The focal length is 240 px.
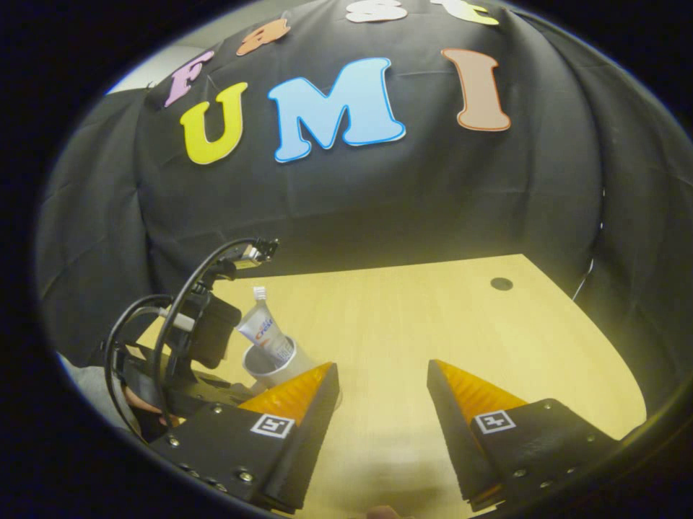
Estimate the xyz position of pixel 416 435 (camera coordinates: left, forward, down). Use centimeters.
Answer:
(-7.3, 18.9, 24.0)

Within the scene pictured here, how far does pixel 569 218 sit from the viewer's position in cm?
38.9

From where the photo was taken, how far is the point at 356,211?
1.896ft

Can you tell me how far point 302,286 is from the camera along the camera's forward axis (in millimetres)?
601

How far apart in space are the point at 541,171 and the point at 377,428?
2.227ft

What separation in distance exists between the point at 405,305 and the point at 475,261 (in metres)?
0.264

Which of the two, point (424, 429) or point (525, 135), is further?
point (525, 135)

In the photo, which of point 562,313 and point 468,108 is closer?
point 562,313

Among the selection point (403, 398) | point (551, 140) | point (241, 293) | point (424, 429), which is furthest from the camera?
point (241, 293)

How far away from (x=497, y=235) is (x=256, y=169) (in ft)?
2.320

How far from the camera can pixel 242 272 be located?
750 mm

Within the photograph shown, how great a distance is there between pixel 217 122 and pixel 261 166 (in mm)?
290

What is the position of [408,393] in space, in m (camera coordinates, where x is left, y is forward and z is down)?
(-0.077, 0.254, 0.206)

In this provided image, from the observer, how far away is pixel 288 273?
0.727 m

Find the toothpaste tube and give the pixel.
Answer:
(264,328)

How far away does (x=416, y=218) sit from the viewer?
54.4 centimetres

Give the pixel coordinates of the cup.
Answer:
(270, 365)

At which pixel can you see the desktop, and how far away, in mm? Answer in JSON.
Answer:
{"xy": [422, 317], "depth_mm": 399}

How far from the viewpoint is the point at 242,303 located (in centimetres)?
56.2

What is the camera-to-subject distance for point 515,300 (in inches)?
14.47
